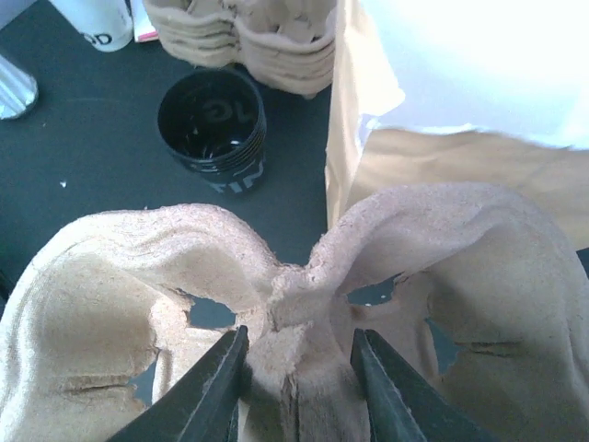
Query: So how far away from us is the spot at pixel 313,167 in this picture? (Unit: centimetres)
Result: 39.9
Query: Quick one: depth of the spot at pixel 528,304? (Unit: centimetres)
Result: 11.7
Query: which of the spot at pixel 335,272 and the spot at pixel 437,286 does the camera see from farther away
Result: spot at pixel 437,286
